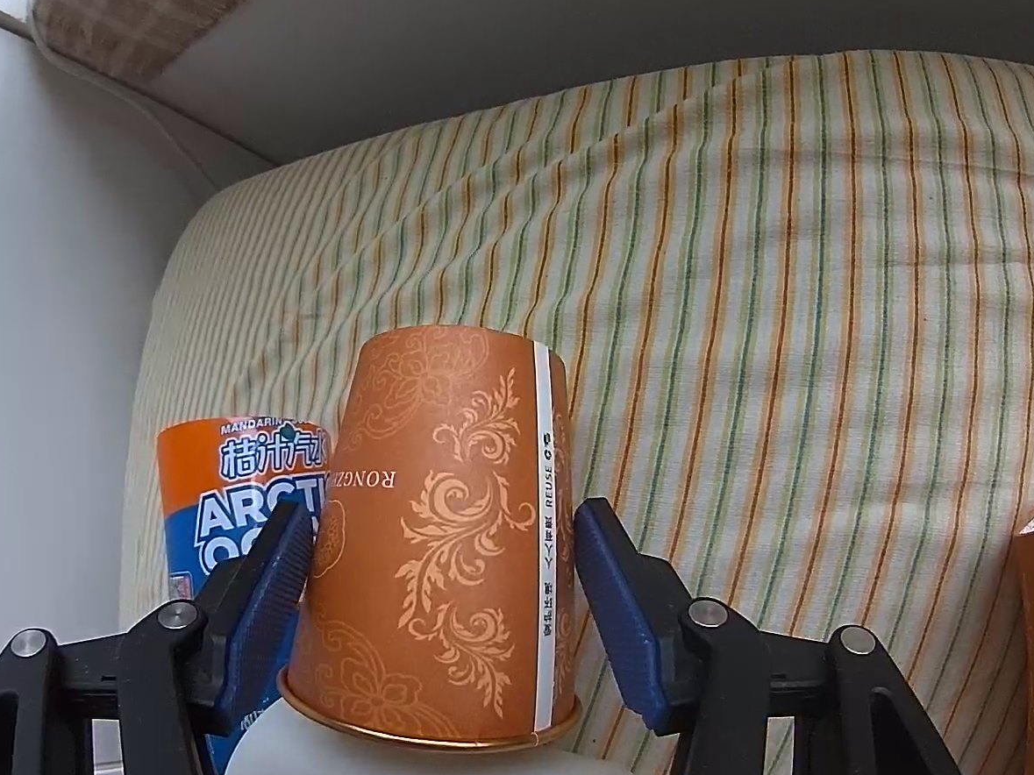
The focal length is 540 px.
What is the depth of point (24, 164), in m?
0.282
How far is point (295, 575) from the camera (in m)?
0.098
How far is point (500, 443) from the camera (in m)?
0.096
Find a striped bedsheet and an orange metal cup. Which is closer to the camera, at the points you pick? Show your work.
Striped bedsheet: at (840, 302), depth ≈ 10.7 cm
Orange metal cup: at (436, 607), depth ≈ 8.3 cm
Compare the depths: 8.3 < 10.7
Closer: orange metal cup
